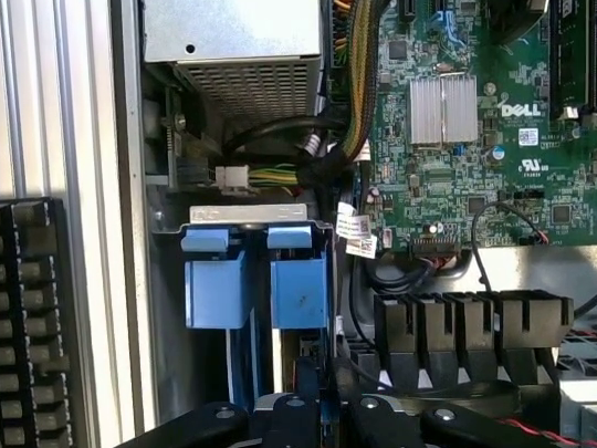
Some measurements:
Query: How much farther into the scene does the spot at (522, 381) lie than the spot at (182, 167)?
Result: 4.6 cm
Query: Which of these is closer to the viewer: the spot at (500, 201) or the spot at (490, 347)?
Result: The spot at (490, 347)
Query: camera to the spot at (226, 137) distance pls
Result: 24.3 cm
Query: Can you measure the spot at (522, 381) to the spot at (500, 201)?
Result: 12.4 cm
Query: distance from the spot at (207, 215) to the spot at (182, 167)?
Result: 2.6 cm
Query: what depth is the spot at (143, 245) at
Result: 15.4 cm
